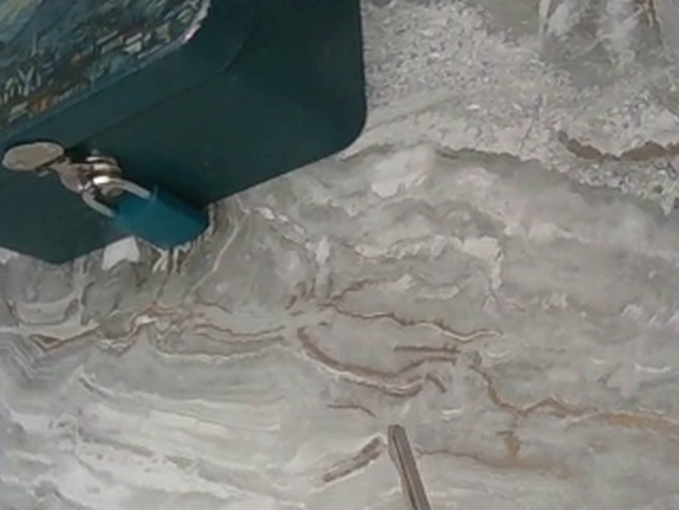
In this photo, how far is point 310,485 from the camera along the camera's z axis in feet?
0.834

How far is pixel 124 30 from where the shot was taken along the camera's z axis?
9.71 inches

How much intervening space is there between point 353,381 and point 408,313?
0.028 m

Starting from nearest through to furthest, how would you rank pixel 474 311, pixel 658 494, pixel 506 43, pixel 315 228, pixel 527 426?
1. pixel 658 494
2. pixel 527 426
3. pixel 474 311
4. pixel 506 43
5. pixel 315 228

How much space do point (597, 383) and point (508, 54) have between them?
108 mm

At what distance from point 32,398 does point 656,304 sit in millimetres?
257

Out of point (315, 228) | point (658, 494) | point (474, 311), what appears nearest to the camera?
point (658, 494)

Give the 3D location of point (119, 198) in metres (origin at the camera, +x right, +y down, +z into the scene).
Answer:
(-0.072, -0.018, 0.292)

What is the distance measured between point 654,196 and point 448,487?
9.7cm

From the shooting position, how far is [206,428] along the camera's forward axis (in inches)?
11.36

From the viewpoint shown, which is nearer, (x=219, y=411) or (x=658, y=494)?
(x=658, y=494)

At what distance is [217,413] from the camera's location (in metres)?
0.287

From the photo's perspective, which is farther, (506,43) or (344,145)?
(344,145)

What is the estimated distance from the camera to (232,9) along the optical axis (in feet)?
0.767

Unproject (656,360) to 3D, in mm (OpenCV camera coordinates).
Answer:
(80, 26, 200)

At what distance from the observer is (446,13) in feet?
0.909

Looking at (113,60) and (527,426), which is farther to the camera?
(113,60)

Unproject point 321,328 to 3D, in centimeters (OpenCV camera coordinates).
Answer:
(-0.5, 2.4, 27.0)

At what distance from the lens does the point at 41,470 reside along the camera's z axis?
0.336 metres

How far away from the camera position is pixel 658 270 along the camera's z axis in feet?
0.677

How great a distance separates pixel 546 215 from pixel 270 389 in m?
0.108

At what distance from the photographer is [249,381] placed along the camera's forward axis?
11.13 inches

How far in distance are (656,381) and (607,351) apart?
0.050ft
